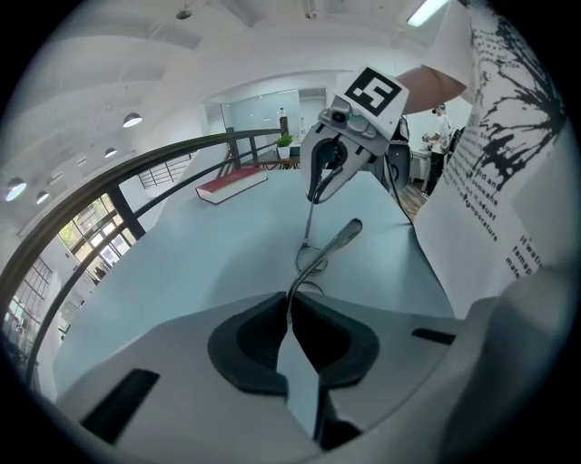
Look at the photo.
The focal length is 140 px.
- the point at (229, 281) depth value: 8.4 inches
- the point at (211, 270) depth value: 9.2 inches
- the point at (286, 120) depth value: 101.1 inches
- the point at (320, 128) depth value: 6.8 inches
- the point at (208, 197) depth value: 18.8 inches
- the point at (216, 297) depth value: 7.4 inches
